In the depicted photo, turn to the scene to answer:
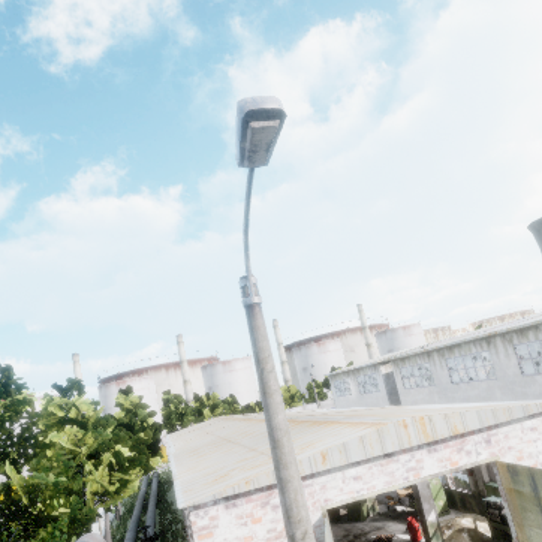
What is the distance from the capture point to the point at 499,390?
32.8 meters

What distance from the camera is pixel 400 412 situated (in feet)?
58.4

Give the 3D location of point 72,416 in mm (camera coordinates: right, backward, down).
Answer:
(-9751, -23233, 7255)

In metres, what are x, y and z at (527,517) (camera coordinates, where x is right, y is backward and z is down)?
(7.12, -12.87, 6.87)

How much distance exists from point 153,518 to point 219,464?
54.0 ft

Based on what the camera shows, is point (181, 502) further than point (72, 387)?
No

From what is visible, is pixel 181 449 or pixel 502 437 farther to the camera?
pixel 181 449

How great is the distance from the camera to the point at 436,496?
21.9m

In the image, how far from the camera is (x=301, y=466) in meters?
12.5

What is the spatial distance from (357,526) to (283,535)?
12812 millimetres

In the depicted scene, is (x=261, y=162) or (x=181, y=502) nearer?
(x=261, y=162)

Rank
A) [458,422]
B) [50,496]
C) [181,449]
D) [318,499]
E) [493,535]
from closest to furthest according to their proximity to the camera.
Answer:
[50,496]
[318,499]
[458,422]
[493,535]
[181,449]

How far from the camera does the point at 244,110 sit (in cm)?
501

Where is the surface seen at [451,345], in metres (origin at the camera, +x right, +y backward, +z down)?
(14.25, -37.48, 5.99)

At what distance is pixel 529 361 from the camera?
1996 inches

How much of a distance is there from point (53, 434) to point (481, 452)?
739 inches

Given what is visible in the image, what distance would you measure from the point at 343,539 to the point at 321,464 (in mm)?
11519

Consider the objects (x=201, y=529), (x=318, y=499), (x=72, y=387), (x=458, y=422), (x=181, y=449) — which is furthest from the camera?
(x=181, y=449)

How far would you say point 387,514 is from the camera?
23805 mm

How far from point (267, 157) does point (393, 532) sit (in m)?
21.0

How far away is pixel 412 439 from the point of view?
13.4m

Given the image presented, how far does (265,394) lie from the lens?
648 centimetres

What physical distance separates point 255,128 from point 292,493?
454cm
